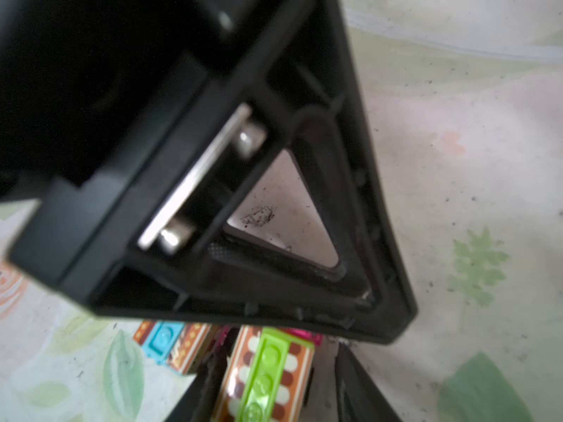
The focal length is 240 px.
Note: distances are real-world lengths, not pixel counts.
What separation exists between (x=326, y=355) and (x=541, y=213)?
0.386ft

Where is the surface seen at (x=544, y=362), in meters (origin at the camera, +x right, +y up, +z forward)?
(0.099, -0.053, 0.086)

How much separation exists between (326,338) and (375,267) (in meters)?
0.055

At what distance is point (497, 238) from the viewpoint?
4.30 inches

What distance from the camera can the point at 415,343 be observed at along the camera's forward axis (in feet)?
0.312

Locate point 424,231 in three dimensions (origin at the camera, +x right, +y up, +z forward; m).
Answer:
(0.070, -0.010, 0.115)

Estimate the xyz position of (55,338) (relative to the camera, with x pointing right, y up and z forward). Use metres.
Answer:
(-0.118, -0.062, 0.120)

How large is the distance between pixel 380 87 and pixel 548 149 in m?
0.095

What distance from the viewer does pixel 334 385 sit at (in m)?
0.092

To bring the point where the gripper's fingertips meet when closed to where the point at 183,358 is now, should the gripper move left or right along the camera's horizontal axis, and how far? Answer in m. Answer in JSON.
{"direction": "left", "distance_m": 0.030}

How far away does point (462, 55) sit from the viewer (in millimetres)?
166

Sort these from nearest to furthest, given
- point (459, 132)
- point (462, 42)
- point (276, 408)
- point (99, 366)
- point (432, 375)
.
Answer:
point (276, 408)
point (432, 375)
point (99, 366)
point (459, 132)
point (462, 42)

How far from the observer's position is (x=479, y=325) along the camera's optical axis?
95mm

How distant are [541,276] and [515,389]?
4.6cm

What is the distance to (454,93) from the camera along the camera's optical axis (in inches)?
5.98

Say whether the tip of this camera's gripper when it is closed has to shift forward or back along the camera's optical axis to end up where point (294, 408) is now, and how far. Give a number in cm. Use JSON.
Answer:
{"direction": "back", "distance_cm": 2.6}

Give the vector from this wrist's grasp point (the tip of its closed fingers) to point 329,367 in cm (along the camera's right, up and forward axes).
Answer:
(2.1, -0.6, 0.4)

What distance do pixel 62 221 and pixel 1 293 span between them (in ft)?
0.561

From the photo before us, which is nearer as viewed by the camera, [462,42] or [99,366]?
[99,366]

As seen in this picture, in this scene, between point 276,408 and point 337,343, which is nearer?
point 276,408

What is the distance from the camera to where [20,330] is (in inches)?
4.91

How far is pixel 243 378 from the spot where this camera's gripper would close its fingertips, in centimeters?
2.6

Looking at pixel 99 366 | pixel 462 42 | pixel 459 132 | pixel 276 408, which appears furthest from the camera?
pixel 462 42

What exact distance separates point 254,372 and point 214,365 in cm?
1.8

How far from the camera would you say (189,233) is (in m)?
0.043

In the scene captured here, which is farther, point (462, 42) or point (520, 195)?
point (462, 42)

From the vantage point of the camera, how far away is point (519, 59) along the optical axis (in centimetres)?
15.6
